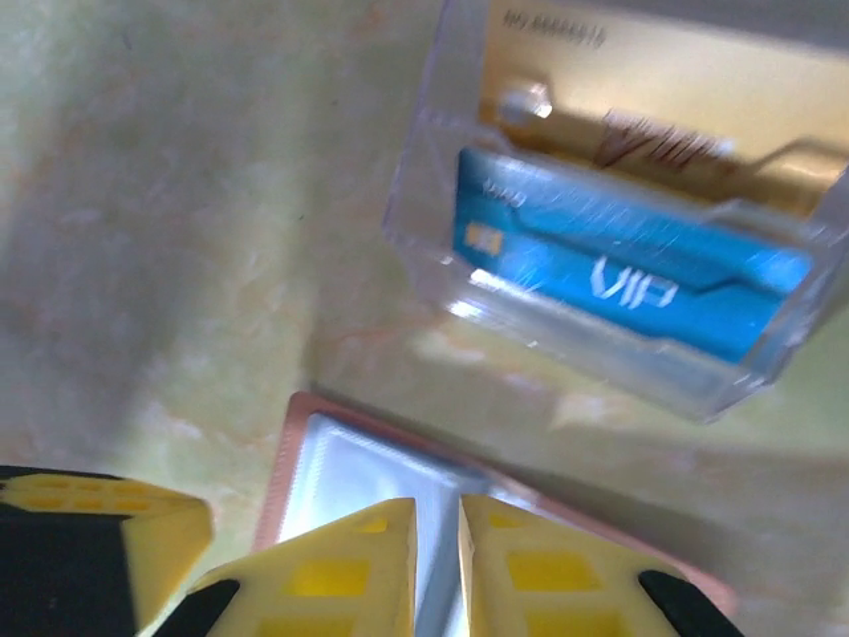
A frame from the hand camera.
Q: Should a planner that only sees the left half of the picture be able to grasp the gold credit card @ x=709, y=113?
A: No
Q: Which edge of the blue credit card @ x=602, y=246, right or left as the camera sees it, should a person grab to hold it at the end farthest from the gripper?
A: Right
